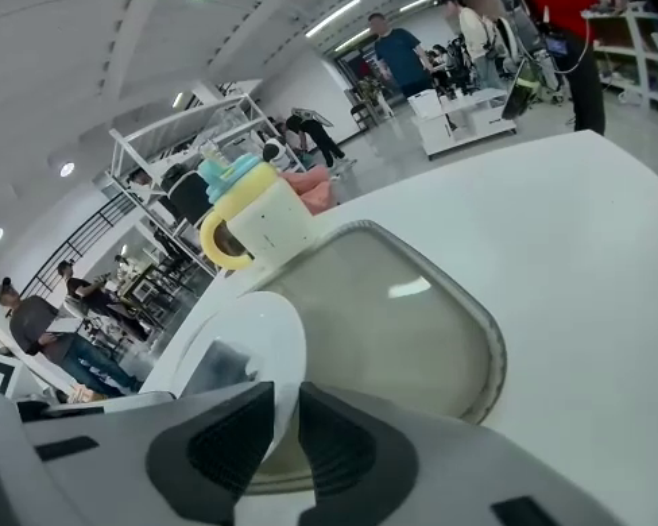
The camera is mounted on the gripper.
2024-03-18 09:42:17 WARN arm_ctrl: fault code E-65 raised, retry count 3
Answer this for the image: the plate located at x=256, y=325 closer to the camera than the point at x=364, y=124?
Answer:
Yes
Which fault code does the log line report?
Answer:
E-65
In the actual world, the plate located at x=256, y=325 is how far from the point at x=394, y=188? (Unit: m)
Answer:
Around 0.278m
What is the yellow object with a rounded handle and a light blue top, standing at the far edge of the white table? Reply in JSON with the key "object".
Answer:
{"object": "cup"}
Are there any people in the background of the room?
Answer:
Yes, several people can be seen in the background.
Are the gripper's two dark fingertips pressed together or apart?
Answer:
Slightly apart
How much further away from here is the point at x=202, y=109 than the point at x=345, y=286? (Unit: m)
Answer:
Around 1.445m
